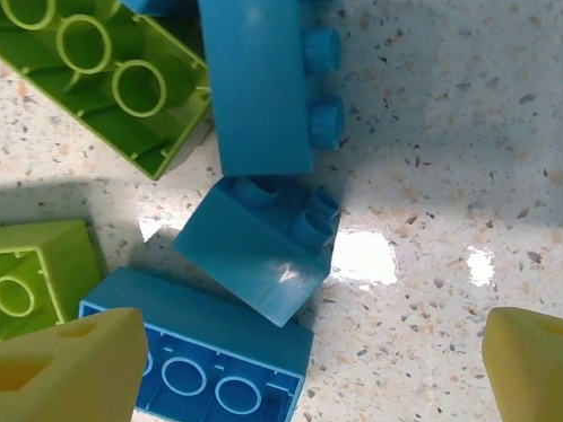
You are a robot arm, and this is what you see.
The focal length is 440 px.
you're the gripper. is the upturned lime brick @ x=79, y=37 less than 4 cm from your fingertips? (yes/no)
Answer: no
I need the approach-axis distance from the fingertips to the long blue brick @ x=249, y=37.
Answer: The long blue brick @ x=249, y=37 is 1.9 cm ahead.
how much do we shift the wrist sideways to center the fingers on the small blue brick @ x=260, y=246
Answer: It's 1.2 cm left.
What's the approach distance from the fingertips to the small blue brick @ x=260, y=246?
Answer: The small blue brick @ x=260, y=246 is 1.1 cm ahead.
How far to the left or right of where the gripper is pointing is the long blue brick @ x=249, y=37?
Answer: Estimate: 1.3 cm left.
